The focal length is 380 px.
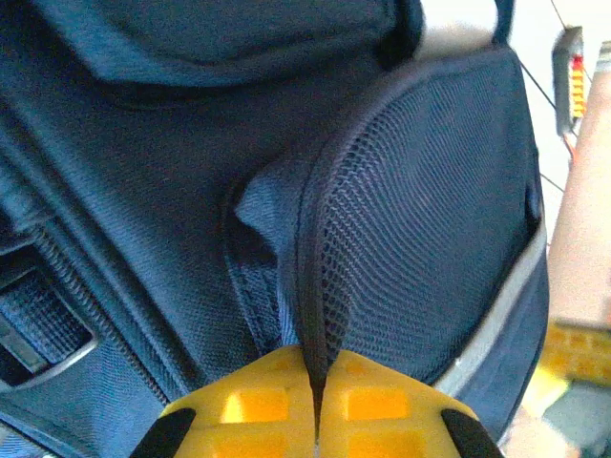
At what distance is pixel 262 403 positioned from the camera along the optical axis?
0.072m

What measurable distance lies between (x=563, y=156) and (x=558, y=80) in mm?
162

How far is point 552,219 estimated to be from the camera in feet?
2.203

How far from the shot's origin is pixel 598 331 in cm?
23.3

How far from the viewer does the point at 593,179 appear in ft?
2.280

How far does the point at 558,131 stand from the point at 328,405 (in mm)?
689

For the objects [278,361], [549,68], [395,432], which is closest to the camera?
[395,432]

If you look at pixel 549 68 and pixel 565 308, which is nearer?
pixel 549 68

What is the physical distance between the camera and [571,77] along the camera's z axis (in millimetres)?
537

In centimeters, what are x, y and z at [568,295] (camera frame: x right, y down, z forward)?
(49.6, 12.0, 70.0)

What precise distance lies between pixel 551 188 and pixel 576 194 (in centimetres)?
12.5

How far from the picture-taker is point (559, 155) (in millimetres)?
629

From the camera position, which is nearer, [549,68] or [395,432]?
[395,432]

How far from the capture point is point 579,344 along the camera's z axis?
227 mm

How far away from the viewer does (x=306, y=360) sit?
8.2 cm

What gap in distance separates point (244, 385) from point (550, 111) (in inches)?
25.69

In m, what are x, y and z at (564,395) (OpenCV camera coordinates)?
(0.147, 0.093, 0.211)

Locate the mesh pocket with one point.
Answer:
(420,220)
